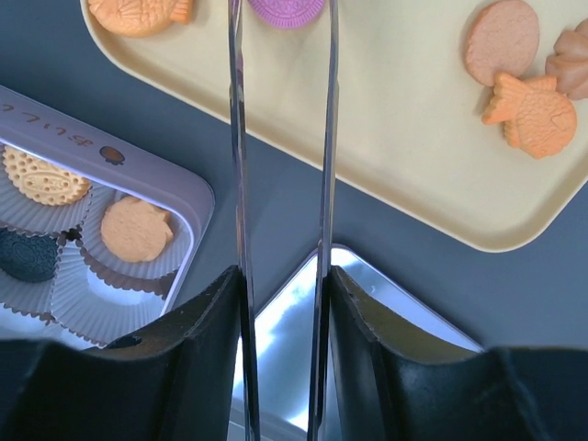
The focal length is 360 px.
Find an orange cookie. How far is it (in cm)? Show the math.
Position in the image: (539, 118)
Opposite edges: (492, 99), (575, 128)
Apparent size = sqrt((575 - 492)^2 + (128 - 99)^2) = 88 px
True size: about 5.2 cm
Distance from the camera = focal length * true size / apparent size = 360 * 5.2 / 88 = 21.3 cm
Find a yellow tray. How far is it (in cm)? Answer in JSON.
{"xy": [417, 149], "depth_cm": 22.6}
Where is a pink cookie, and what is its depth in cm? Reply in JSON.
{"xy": [285, 14], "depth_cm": 18.9}
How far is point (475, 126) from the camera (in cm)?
22.1
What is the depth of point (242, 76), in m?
0.206
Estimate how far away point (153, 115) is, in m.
0.216
